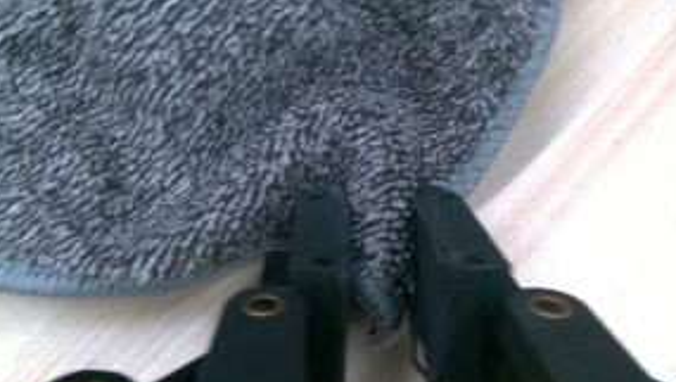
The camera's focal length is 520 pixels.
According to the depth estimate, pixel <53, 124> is ten centimetres from the camera.
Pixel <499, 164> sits twelve centimetres from the camera.
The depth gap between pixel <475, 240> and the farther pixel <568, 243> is three centimetres.
